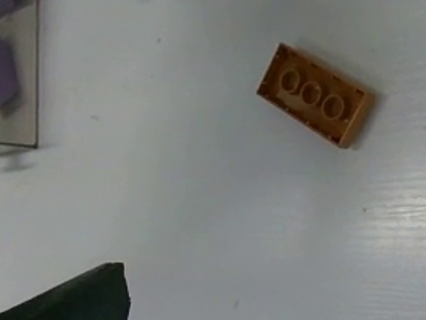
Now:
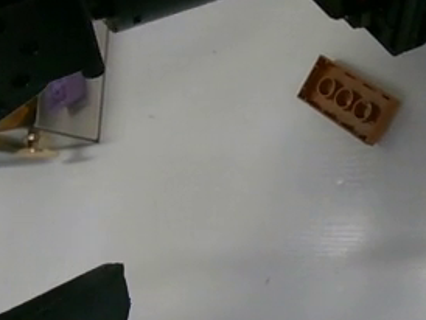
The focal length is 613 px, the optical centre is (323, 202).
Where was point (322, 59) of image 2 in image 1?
[283, 48]
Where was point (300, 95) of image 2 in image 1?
[260, 91]
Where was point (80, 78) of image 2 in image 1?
[9, 76]
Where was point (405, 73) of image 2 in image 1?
[378, 60]
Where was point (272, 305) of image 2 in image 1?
out of view
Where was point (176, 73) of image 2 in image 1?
[117, 67]
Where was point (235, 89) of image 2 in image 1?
[185, 84]
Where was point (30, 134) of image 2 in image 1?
out of view
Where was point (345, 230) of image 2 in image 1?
[320, 245]
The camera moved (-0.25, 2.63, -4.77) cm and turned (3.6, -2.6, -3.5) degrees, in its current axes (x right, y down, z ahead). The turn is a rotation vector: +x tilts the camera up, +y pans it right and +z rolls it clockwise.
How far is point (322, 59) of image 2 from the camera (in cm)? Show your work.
In image 1: (283, 48)
Lens distortion: small
With the camera's turn undone = (283, 48) rotated by (-3.6, 2.6, 3.5) degrees = (319, 87)
Parallax in y = 87 - 59 = 28 px
Pixels from centre = 87 - 202 = -115 px
Depth = (focal length * move down - pixels from centre * move ahead) / parallax = (613 * 2.63 - (-115) * (-4.77)) / 28 = (1612.19 - 548.55) / 28 = 1063.64 / 28 = 38.0 cm
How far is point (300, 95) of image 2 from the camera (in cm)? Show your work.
In image 1: (260, 91)
Lens distortion: small
With the camera's turn undone = (260, 91) rotated by (-3.6, 2.6, 3.5) degrees = (294, 128)
Parallax in y = 128 - 95 = 33 px
Pixels from centre = 128 - 202 = -74 px
Depth = (focal length * move down - pixels from centre * move ahead) / parallax = (613 * 2.63 - (-74) * (-4.77)) / 33 = (1612.19 - 352.98) / 33 = 1259.21 / 33 = 38.2 cm
